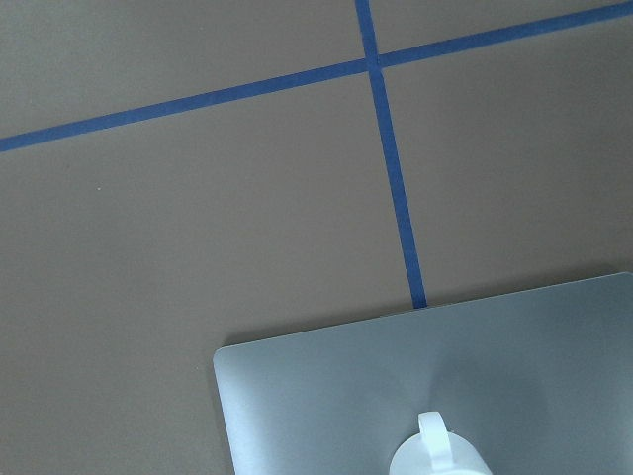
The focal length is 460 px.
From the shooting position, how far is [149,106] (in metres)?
0.34

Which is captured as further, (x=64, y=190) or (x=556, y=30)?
(x=64, y=190)

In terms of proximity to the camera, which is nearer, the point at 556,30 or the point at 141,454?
the point at 556,30

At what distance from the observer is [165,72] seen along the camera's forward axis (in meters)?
0.34

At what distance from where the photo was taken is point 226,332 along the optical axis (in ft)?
1.12

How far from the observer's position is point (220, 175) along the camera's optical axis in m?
0.34

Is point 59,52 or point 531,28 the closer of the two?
point 531,28

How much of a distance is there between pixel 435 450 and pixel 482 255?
135mm

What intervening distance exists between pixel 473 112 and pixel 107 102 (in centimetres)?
26.9

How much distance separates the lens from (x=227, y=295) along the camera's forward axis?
0.34 m

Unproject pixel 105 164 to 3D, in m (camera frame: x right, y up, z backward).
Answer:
(-0.159, 0.057, -0.345)

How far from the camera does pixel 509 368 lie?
12.52 inches

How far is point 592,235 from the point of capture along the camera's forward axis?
32.1cm

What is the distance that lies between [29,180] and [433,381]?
0.34 metres

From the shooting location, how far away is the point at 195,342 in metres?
0.34

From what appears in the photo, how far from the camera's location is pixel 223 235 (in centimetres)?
34.0

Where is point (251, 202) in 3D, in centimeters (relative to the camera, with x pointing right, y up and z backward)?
(-4.8, 2.8, -33.8)

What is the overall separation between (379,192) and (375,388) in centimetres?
13.9

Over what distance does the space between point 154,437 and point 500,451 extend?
251 mm

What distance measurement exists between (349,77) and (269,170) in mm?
88

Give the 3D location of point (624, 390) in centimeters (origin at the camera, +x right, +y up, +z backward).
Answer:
(21.0, -10.2, -31.2)
